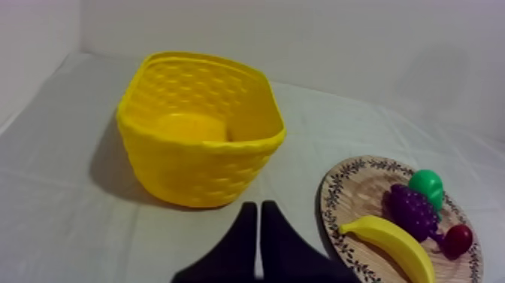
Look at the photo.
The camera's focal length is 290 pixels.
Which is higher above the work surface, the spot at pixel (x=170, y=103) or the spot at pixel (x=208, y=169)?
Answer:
spot at pixel (x=208, y=169)
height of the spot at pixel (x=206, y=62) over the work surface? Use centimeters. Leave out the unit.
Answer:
10.2
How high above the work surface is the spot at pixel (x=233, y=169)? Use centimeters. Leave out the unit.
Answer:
7.9
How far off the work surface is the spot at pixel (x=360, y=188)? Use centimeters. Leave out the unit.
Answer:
0.0
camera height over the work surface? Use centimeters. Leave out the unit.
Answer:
28.5
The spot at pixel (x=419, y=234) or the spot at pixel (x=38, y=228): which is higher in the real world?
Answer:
spot at pixel (x=419, y=234)
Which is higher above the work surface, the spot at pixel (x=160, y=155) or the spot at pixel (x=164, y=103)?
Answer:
spot at pixel (x=160, y=155)
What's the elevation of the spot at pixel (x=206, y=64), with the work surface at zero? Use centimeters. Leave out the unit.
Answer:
9.8
